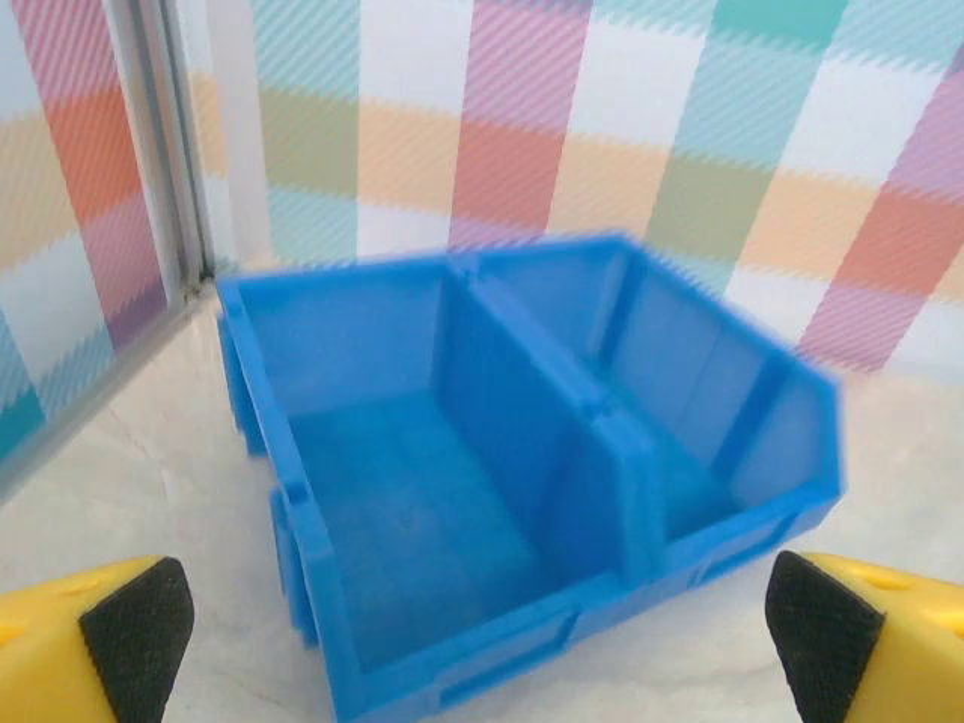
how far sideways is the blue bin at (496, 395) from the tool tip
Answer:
right 0.5 inches
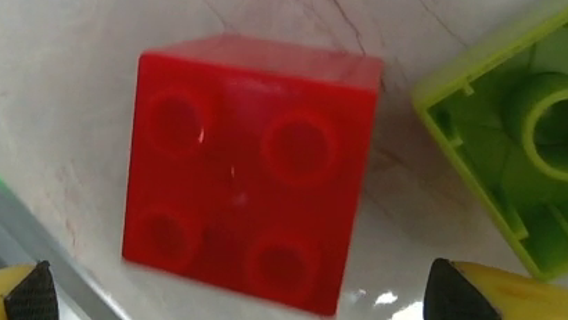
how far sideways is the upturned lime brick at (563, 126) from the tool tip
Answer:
right 2.1 inches
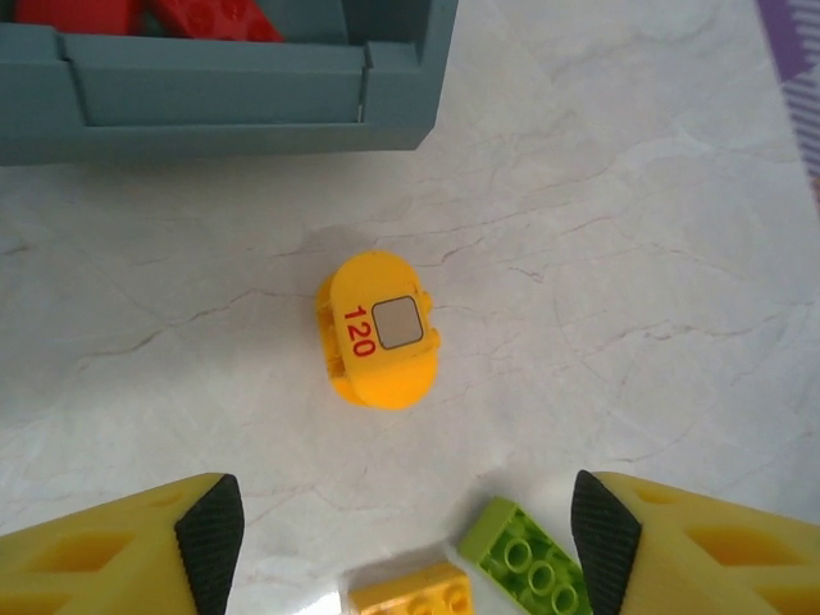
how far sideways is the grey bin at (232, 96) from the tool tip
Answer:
left 2.2 inches
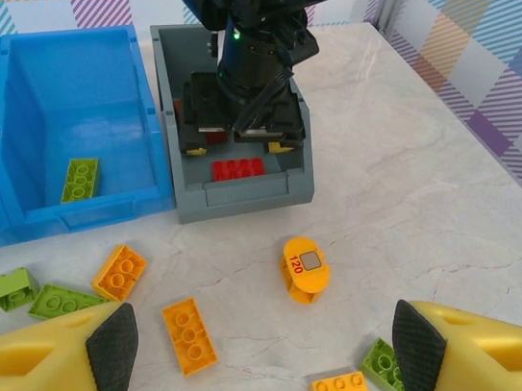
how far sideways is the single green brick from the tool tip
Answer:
left 8.2 inches
